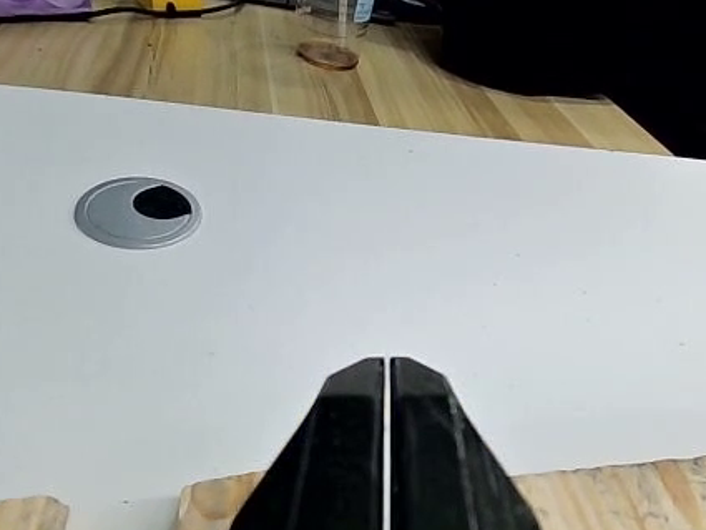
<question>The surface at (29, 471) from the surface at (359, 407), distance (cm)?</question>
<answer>Just about 14.6 centimetres.</answer>
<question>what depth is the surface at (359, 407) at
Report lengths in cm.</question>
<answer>Close to 7.5 centimetres.</answer>
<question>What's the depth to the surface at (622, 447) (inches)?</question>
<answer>Depth: 8.3 inches.</answer>
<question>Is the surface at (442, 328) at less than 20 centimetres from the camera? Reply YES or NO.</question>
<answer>NO</answer>
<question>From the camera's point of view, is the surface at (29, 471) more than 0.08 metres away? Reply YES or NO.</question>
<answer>YES</answer>
